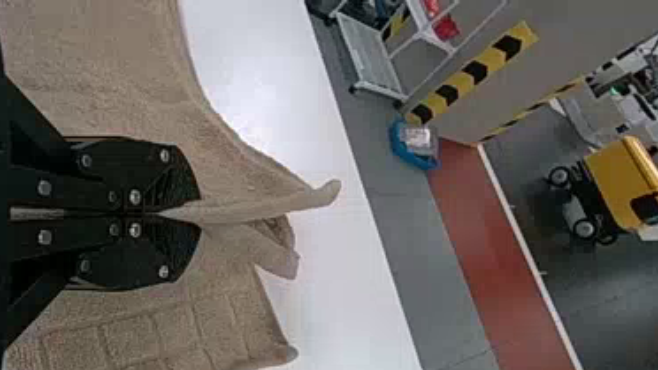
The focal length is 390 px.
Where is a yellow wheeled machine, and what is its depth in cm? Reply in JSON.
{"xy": [623, 199], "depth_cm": 319.4}
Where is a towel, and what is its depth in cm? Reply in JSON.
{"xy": [121, 356], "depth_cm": 23.5}
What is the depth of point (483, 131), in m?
2.682
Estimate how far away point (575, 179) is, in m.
3.584
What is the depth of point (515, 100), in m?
2.386
